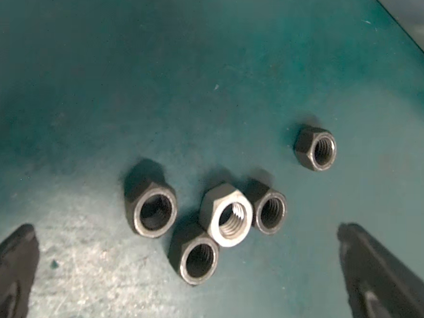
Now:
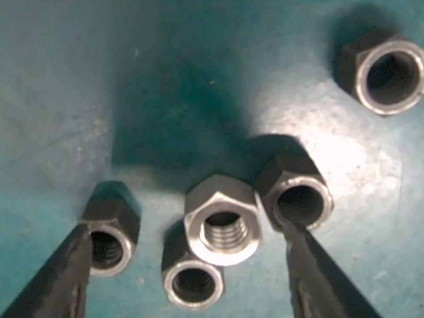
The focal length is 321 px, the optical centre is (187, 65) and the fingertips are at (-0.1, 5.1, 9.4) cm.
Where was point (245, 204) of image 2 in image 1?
[249, 203]
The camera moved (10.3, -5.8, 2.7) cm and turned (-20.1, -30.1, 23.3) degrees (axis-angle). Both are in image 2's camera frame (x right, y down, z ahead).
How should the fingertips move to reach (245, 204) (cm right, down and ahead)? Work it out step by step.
Match in image 1: (249, 203)
Lens distortion: small
Without the rotation = (249, 203) rotated by (20.1, 30.1, -23.3) degrees = (492, 23)
Shift in x = 492 - 245 = 247 px
Pixels from centre = 492 - 187 = 305 px
Depth = (focal length * move right - pixels from centre * move ahead) / shift = (321 * 10.3 - 305 * 2.7) / 247 = (3306.3 - 823.5) / 247 = 2482.8 / 247 = 10.1 cm
Right of the camera: about 1.8 cm
Down from the camera: about 4.1 cm
Offset = (right, down, depth) - fingertips = (1.8, 4.1, 10.1) - (-0.1, 5.1, 9.4) = (1.9, -1.0, 0.7) cm
Is that point where the fingertips would close? maybe
